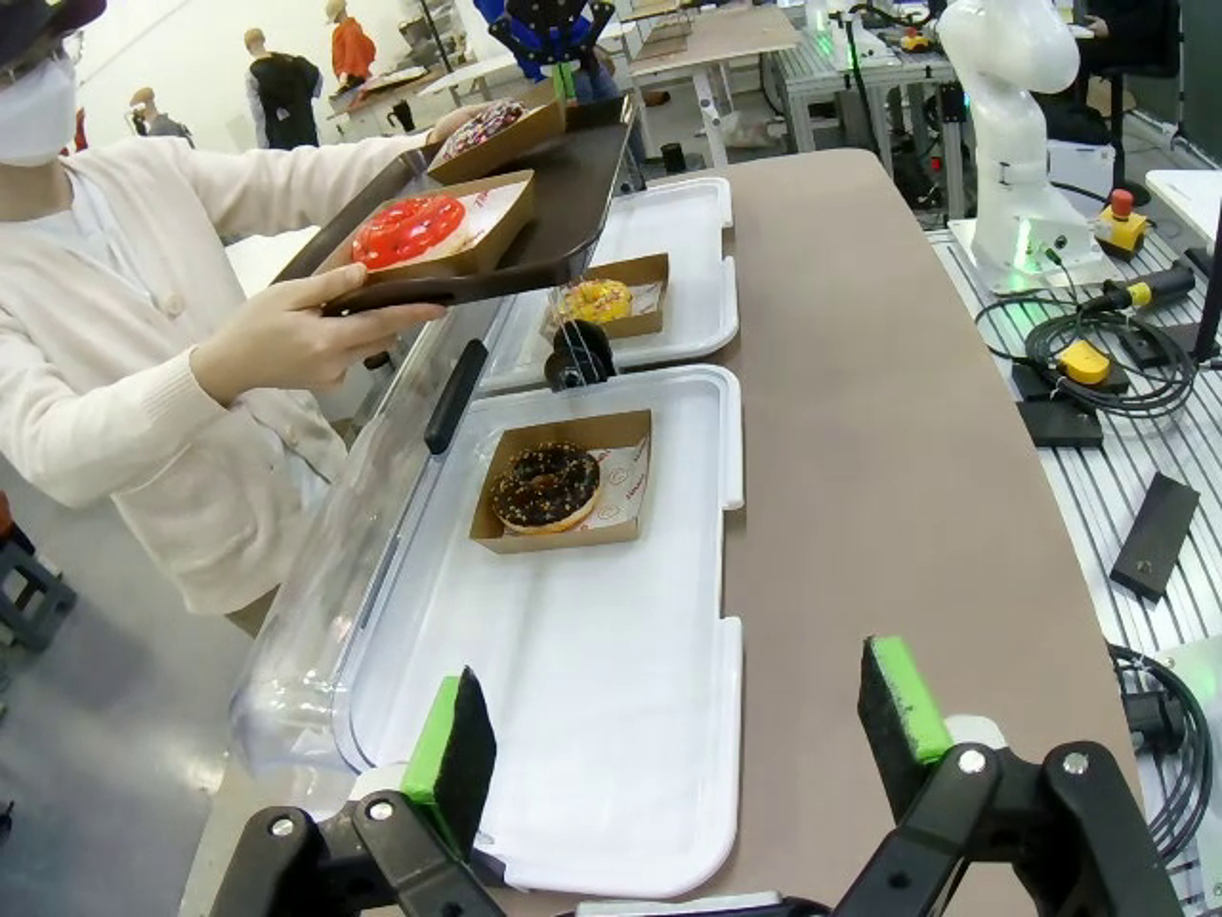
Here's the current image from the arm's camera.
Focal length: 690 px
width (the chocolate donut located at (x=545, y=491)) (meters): 0.090
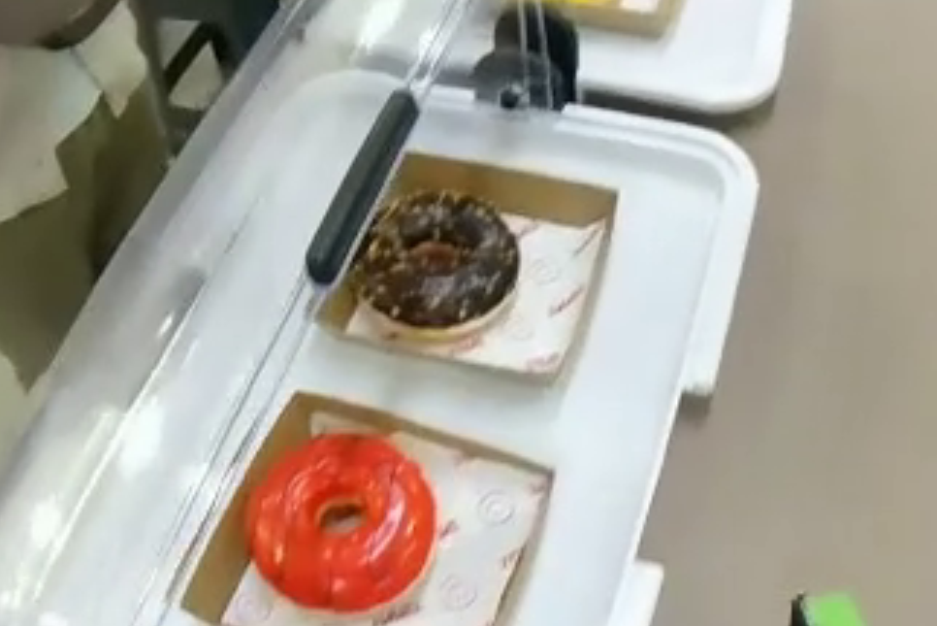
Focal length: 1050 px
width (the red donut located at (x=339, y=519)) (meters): 0.088
